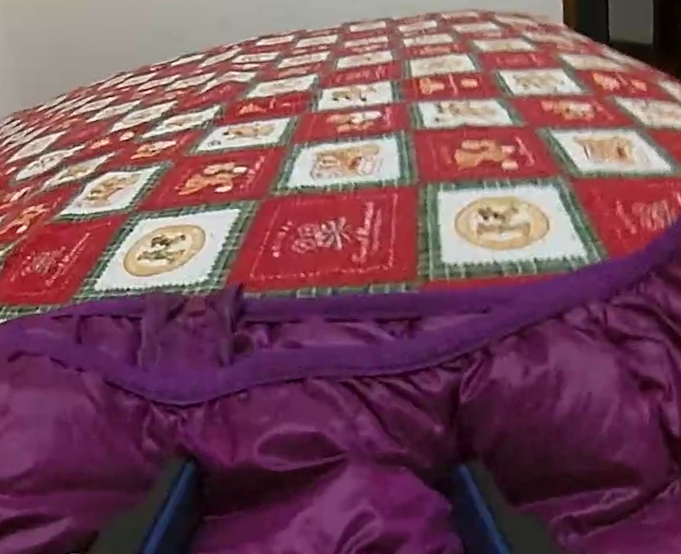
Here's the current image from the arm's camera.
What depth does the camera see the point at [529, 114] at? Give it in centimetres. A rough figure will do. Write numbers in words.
Thirty-nine centimetres
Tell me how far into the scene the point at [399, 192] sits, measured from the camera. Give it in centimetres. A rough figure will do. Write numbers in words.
Thirty centimetres
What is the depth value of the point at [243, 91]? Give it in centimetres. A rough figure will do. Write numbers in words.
Sixty centimetres
